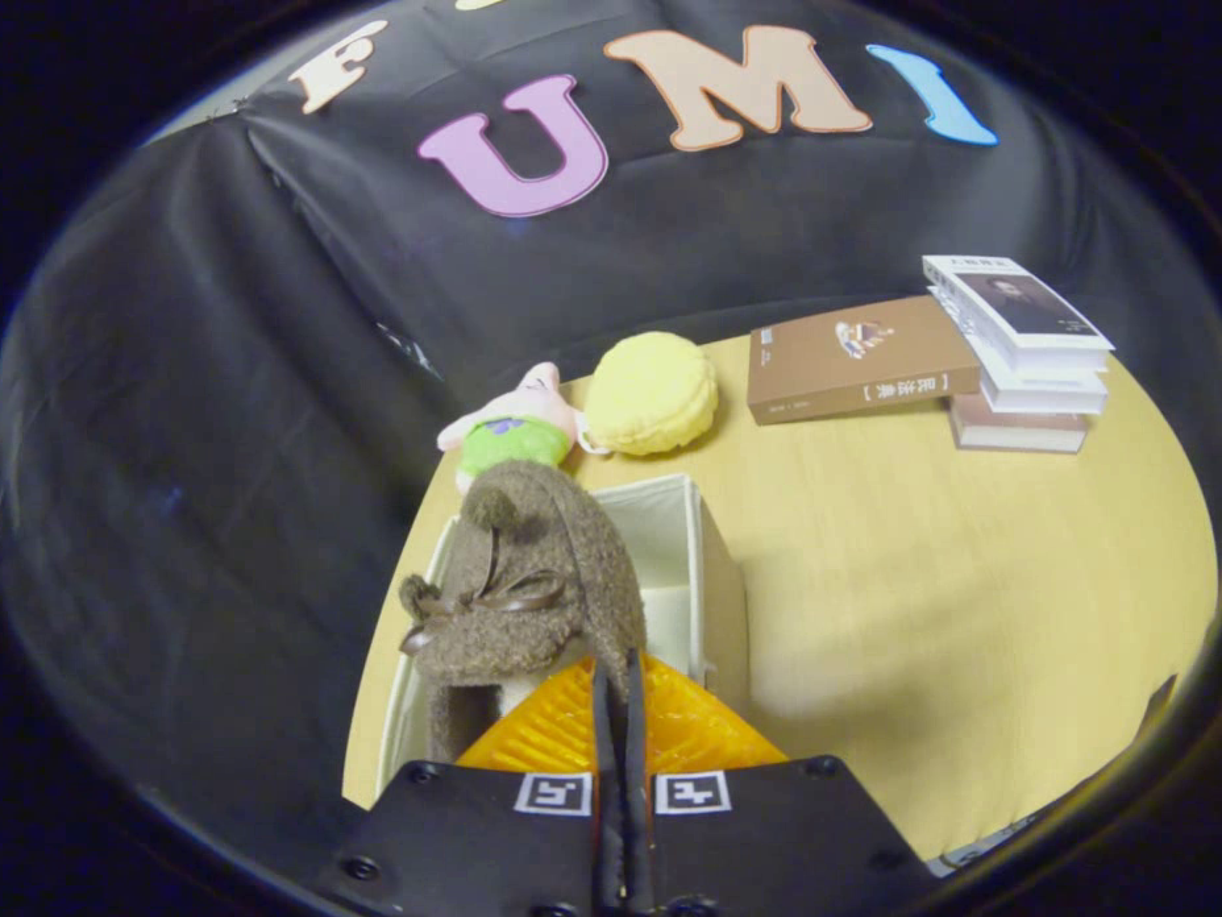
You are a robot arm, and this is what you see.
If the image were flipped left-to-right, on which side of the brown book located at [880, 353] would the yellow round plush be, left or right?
Right

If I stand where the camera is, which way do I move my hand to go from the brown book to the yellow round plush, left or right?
Left

